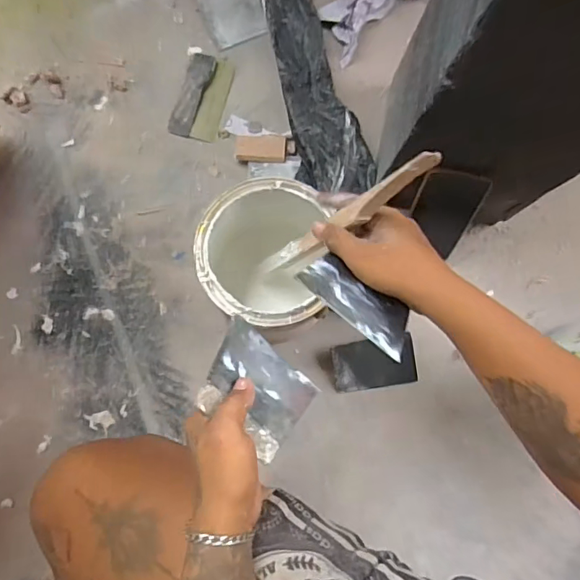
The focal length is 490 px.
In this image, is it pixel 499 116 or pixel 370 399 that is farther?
pixel 370 399

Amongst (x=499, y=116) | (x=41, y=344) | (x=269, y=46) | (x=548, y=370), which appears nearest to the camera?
(x=548, y=370)

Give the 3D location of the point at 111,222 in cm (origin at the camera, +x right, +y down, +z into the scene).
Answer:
(-27.7, -10.5, 74.8)

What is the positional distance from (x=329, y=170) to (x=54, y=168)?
1.425 feet

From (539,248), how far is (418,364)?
0.277m

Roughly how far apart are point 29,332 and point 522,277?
756mm

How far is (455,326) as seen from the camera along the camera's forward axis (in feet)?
1.328

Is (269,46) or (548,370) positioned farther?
(269,46)

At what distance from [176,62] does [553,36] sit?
0.552 metres

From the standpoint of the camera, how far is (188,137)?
77.9 centimetres

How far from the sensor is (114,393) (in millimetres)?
701

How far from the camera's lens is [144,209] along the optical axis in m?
0.754

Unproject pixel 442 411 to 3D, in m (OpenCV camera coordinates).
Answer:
(0.218, 0.175, 0.717)

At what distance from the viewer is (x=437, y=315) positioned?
0.412 m

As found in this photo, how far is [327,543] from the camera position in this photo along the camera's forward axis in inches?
17.17

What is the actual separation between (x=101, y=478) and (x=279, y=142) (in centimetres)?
54.5

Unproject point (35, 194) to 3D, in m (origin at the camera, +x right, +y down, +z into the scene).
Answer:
(-0.398, -0.148, 0.744)

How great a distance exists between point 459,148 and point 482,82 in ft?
0.286

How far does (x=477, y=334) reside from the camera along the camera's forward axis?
39.4cm

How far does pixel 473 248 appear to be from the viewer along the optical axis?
76.8 centimetres

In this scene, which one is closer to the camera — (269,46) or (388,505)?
(388,505)

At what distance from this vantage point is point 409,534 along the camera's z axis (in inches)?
27.88

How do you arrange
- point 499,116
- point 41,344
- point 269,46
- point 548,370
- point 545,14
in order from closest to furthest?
point 548,370 → point 545,14 → point 499,116 → point 41,344 → point 269,46
